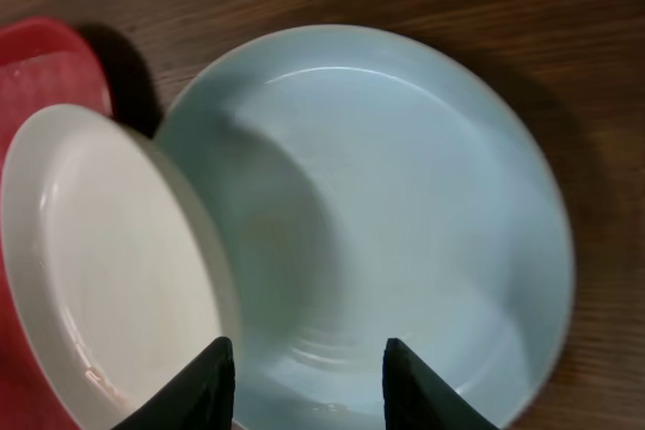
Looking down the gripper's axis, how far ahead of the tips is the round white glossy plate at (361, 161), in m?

Approx. 0.084 m.

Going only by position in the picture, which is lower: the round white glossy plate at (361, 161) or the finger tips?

In the picture, the finger tips appear lower than the round white glossy plate at (361, 161).

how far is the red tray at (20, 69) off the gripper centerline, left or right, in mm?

Maybe 173 mm to the left.

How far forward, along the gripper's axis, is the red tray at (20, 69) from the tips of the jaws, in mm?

172 mm or so.

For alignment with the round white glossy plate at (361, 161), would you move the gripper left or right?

Right, judging by the image.

